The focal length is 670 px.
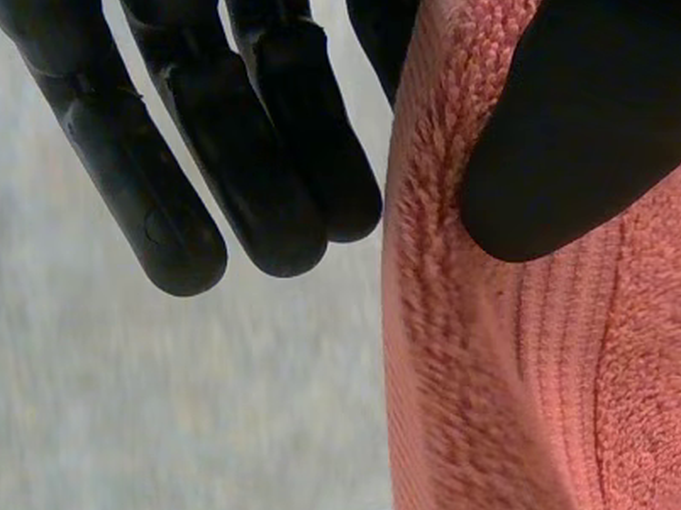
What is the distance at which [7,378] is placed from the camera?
2.159ft

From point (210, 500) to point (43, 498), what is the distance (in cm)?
16.4

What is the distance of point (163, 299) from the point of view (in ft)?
2.221

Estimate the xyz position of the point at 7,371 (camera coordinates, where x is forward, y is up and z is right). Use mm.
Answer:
(658, -116, -328)

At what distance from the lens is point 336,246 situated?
2.303 feet

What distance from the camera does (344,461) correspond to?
2.287 feet

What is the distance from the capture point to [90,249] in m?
0.671

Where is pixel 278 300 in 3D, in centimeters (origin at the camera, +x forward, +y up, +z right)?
(69.3, -4.8, -6.4)

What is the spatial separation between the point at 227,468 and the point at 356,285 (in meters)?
0.232

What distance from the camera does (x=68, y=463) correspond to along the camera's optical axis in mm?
663

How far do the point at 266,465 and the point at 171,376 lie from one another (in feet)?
0.440

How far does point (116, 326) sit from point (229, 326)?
0.112 metres

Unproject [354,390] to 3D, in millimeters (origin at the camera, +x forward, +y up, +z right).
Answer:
(701, -144, 15)

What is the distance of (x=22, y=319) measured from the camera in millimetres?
662

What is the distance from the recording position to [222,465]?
2.235ft

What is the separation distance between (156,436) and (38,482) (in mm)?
122

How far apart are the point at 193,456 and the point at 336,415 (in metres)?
0.152

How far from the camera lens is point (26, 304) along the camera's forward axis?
662mm
